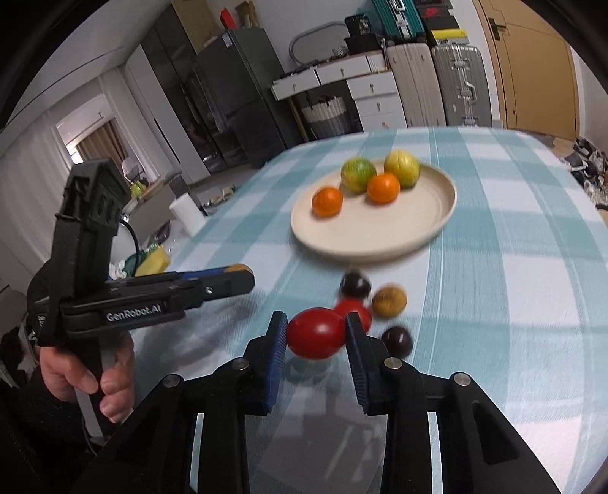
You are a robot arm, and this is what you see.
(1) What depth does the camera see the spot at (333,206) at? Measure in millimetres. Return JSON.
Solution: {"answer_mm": 280}
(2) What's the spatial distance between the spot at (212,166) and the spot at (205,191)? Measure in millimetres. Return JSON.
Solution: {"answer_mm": 492}
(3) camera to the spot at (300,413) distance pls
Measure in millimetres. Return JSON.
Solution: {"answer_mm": 143}
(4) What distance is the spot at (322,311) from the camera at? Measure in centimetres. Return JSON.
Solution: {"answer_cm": 11.8}
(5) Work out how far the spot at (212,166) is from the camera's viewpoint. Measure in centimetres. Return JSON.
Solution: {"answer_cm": 268.5}
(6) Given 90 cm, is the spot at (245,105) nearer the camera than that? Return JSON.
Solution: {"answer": false}
